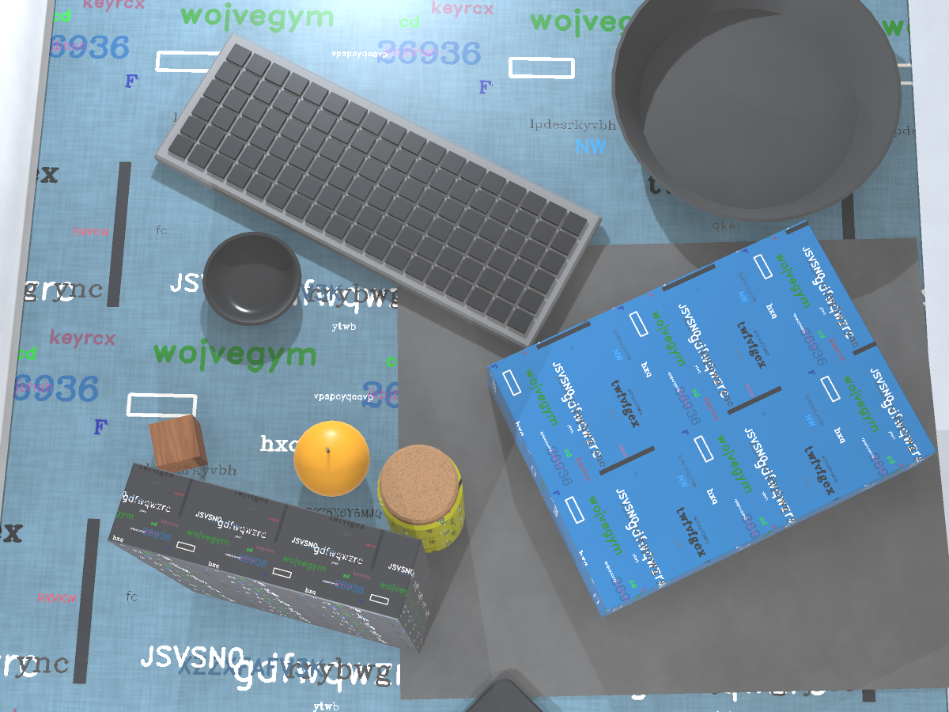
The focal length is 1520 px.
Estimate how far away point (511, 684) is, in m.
1.17
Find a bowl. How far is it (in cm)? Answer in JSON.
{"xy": [251, 278], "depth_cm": 126.3}
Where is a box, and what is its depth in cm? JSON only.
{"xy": [706, 416], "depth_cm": 117.0}
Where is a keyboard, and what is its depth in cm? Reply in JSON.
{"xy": [379, 191], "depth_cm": 126.6}
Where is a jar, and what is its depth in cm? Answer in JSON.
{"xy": [422, 496], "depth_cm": 107.1}
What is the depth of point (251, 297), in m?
1.26
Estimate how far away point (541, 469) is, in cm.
116.0
